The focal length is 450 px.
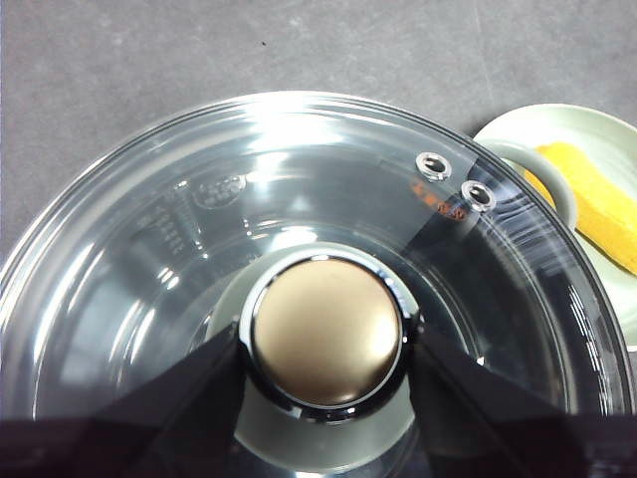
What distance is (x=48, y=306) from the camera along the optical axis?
0.176 m

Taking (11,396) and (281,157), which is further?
(281,157)

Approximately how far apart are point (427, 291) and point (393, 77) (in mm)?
258

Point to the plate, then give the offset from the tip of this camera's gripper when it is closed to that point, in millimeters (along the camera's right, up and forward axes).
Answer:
[587, 149], offset (227, 105, 262)

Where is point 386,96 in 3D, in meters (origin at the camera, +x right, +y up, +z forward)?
(0.053, 0.127, 0.399)

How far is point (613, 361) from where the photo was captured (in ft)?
0.579

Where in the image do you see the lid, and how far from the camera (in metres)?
[150, 300], 0.207 metres

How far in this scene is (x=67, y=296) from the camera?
18.1 centimetres

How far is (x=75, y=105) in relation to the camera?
36.6 centimetres

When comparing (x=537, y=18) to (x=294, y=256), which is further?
(x=537, y=18)

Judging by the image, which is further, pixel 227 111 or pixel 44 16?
pixel 44 16

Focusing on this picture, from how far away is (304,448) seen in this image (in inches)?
4.59

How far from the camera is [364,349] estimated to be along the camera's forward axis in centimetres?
10.7

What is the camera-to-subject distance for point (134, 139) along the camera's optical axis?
20.1 cm

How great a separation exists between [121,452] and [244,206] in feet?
0.533

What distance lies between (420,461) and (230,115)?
16.5cm

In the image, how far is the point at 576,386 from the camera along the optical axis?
0.583 feet

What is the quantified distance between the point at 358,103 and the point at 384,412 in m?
0.152

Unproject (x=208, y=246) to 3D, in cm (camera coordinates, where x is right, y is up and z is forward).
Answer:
(-5.7, -0.3, 21.7)
